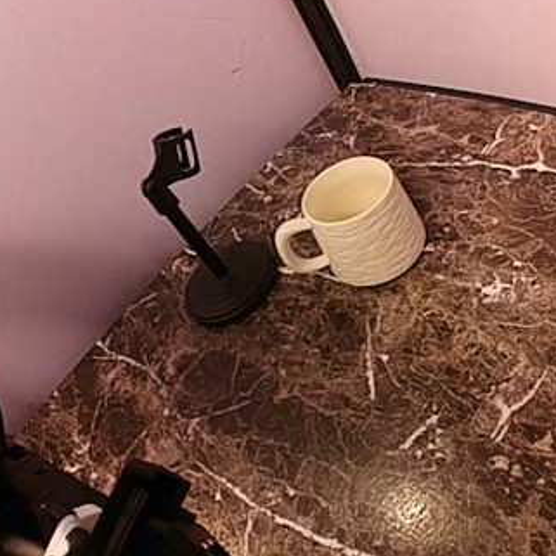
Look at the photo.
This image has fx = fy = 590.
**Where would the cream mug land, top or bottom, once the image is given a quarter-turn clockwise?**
bottom

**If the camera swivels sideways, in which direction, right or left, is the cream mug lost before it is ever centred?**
left

